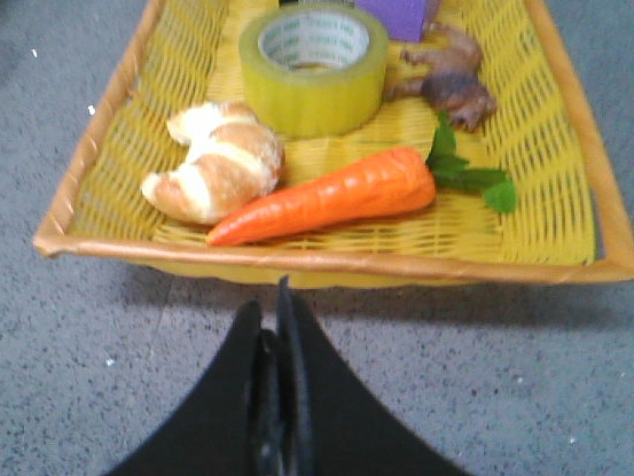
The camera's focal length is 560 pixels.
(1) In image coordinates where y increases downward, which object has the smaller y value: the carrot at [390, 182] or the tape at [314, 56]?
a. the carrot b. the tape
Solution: b. the tape
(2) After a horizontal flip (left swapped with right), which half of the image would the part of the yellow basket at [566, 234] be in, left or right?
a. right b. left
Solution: b. left
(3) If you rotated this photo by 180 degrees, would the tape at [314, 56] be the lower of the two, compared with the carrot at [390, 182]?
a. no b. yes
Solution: b. yes
